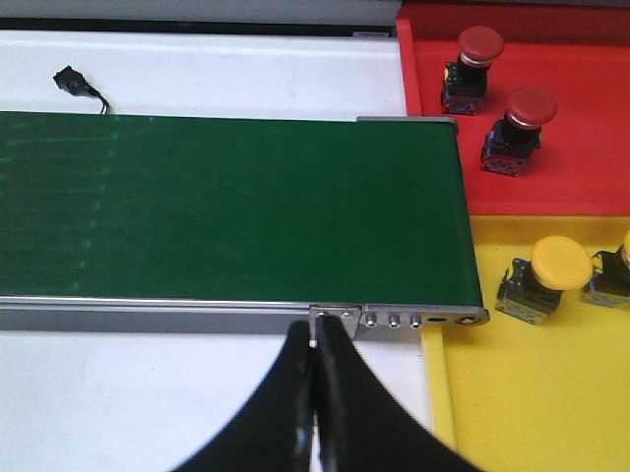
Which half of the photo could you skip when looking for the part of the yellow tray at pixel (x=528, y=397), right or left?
left

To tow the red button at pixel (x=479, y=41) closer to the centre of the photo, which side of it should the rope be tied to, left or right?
left

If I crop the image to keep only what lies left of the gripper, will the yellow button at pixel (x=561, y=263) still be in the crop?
no

